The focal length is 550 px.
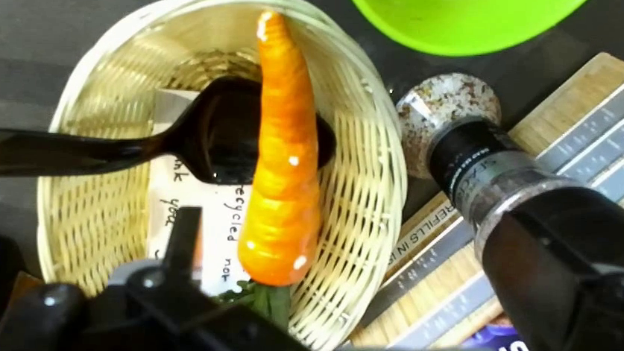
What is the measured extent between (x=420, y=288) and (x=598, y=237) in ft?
0.433

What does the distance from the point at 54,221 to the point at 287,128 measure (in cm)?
11.4

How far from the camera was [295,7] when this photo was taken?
0.660 ft

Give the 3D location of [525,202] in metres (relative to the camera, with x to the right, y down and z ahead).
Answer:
(0.078, 0.010, 0.213)

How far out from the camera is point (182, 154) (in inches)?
10.00

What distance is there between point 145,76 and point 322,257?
0.453ft

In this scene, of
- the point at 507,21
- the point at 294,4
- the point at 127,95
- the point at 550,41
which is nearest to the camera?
the point at 507,21

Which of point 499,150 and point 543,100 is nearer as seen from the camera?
point 499,150

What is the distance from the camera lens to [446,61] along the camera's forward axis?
291 mm

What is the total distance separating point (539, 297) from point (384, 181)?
0.392 ft

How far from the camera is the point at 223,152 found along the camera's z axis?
0.841 feet

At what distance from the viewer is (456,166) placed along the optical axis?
0.836 feet

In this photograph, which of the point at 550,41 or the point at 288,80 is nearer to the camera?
the point at 288,80

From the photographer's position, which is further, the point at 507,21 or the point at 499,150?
the point at 499,150

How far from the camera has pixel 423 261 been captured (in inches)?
12.28

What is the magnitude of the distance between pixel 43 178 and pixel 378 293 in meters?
0.196

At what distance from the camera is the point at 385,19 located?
155 mm

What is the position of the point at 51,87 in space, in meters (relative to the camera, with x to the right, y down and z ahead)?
(-0.125, -0.042, 0.250)

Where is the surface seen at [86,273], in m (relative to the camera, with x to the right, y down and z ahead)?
(-0.114, 0.050, 0.267)

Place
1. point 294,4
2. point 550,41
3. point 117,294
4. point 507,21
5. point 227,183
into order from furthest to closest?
point 550,41
point 227,183
point 294,4
point 507,21
point 117,294

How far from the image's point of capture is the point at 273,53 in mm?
207

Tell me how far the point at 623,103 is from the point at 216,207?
0.201m

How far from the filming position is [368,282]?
0.291 metres
